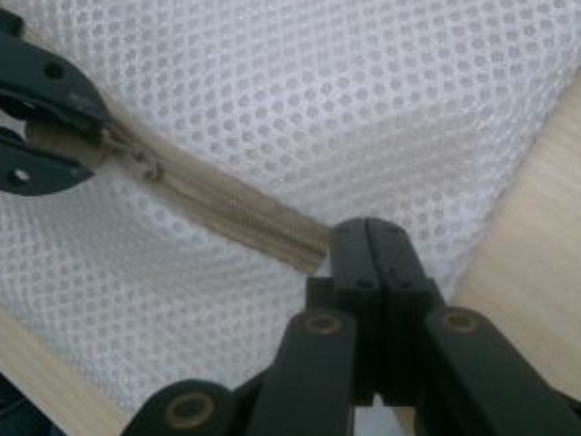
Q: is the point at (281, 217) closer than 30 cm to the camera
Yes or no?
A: Yes
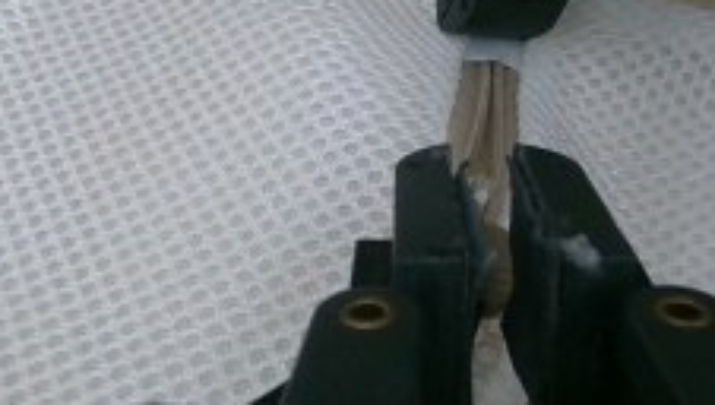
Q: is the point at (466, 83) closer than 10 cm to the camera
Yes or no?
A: No
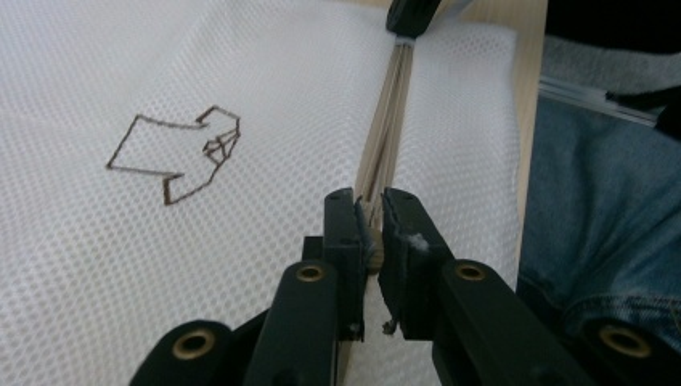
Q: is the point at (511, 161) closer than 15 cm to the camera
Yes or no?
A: No
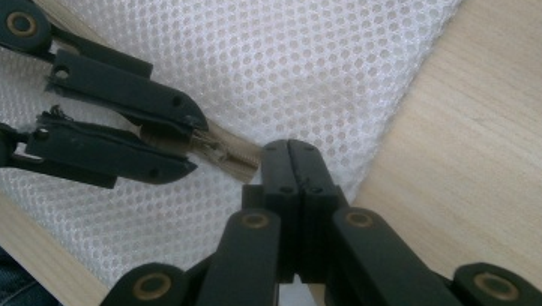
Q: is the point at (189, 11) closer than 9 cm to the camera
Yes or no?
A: No
